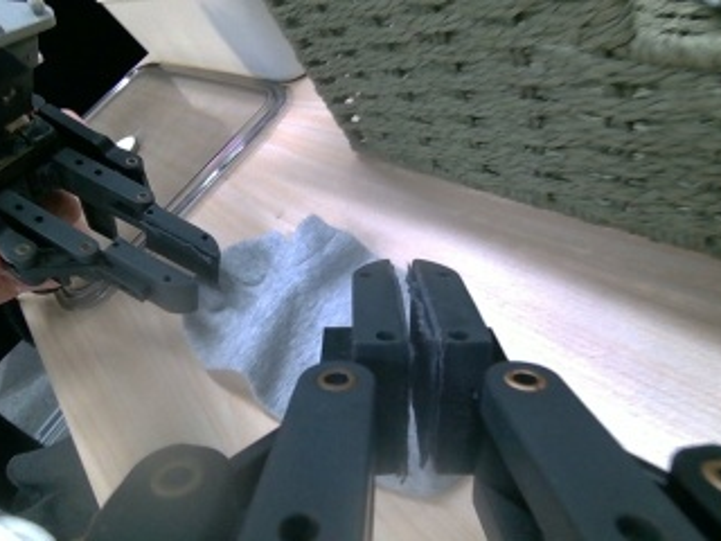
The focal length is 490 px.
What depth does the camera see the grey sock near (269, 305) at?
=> 21.2 centimetres
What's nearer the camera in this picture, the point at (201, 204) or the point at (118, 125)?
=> the point at (201, 204)
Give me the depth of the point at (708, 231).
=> 14.1 centimetres
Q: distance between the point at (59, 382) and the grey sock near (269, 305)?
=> 14.8 centimetres
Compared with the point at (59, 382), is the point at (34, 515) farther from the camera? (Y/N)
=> Y
